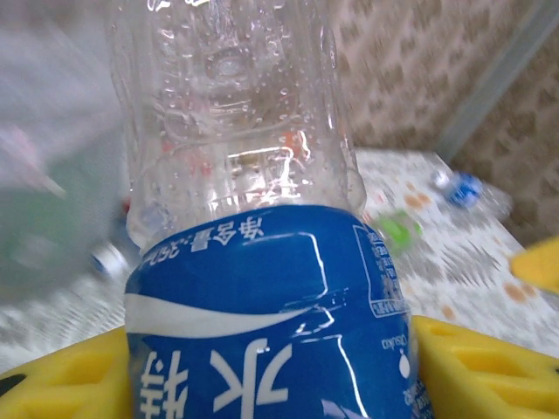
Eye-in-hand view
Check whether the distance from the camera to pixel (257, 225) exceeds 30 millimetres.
Yes
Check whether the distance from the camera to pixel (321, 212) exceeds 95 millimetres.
No
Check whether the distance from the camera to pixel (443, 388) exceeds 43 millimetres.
Yes
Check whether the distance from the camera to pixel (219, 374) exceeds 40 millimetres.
Yes
